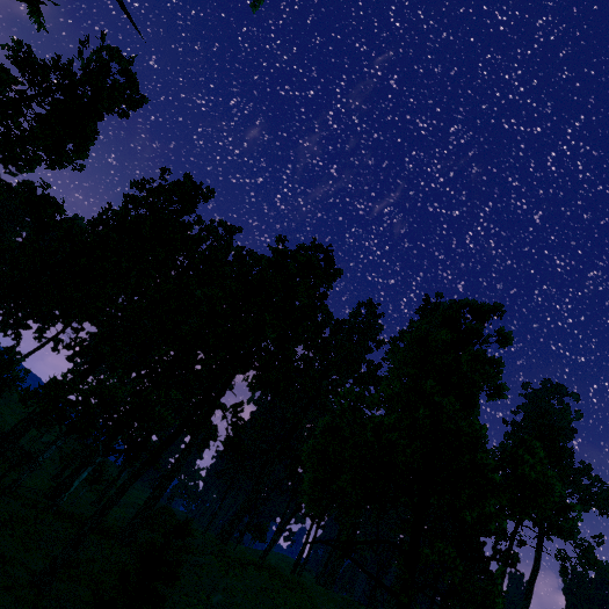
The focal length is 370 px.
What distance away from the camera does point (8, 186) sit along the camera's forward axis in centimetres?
3396

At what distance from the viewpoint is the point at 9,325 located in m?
59.2

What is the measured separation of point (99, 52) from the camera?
128 feet

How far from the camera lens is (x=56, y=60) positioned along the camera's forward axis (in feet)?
112

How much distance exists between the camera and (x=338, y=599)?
31403mm

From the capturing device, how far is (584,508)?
202ft

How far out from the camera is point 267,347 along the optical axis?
21.0 m

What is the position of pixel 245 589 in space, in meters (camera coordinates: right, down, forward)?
(-3.99, 20.04, 24.87)

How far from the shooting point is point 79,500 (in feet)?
156

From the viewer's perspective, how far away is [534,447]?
35.0 feet
